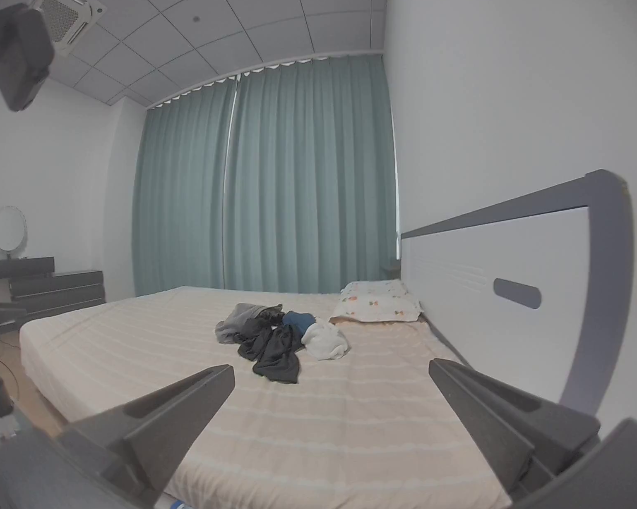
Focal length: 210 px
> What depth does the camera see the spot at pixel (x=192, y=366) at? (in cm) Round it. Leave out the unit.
56
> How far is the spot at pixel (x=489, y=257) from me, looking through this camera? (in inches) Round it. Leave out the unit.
17
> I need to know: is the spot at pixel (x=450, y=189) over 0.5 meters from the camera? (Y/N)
Y
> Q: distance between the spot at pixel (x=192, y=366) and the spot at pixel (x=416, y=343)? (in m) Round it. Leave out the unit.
0.77
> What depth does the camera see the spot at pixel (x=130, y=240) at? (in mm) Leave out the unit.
2424
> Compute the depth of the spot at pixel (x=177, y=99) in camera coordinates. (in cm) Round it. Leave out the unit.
226
